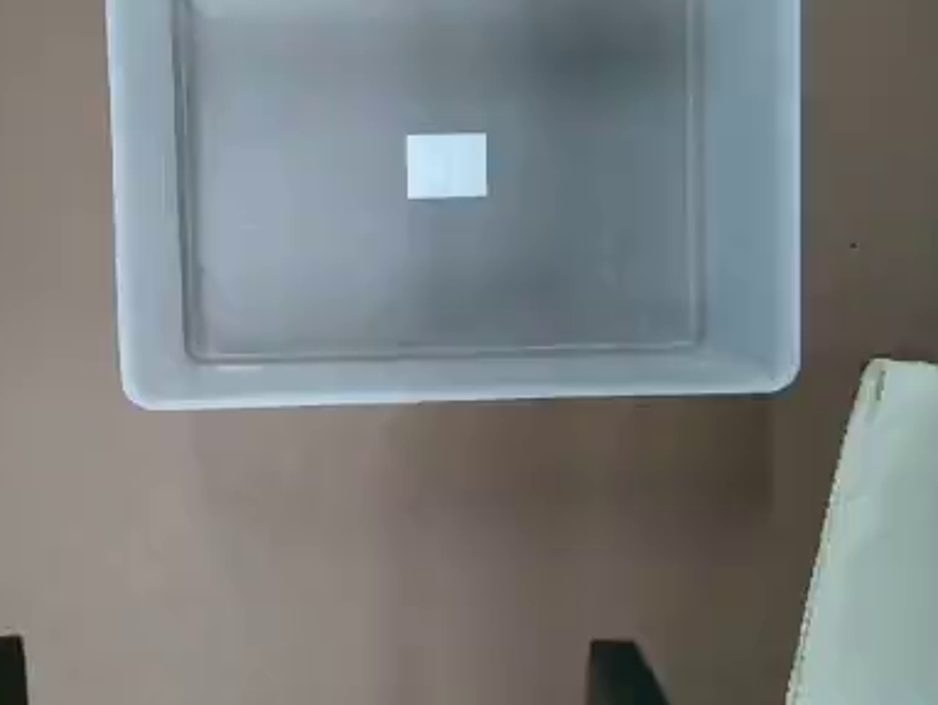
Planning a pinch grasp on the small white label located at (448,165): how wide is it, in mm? roughly 45 millimeters
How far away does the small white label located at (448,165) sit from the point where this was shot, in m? Its depth is about 0.548 meters.
